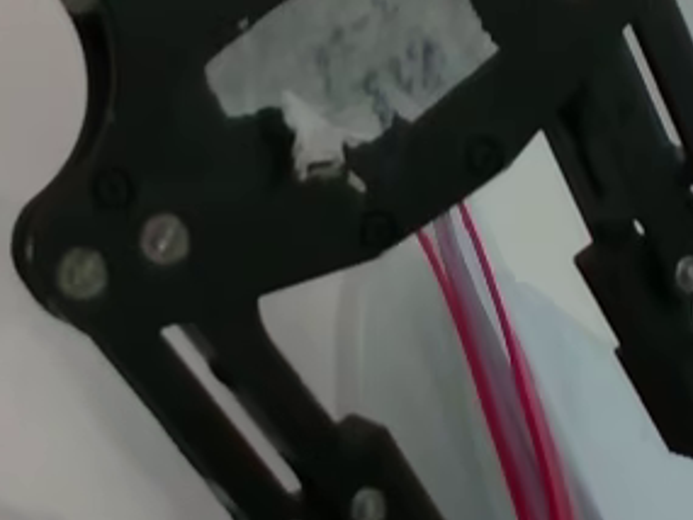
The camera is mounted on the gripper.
what is distance of pixel <356, 304> to the camera
[centimetres] 40.3 centimetres
What's the camera's distance to pixel <166, 244>? [centimetres] 15.1 centimetres
how far away is pixel <319, 105> from the camera in this shot
[centimetres] 15.3 centimetres
i need the depth for pixel <317, 501>
[centimetres] 16.9 centimetres
Say the depth of pixel <173, 234>. [centimetres] 15.1 centimetres
How far are pixel <582, 23> and pixel <166, 244> from each other? [centimetres] 5.1 centimetres
depth of pixel <582, 23>
[centimetres] 16.1 centimetres
If I drew a straight line from pixel <161, 115> to pixel <356, 304>, how long would it be? [centimetres] 25.7 centimetres
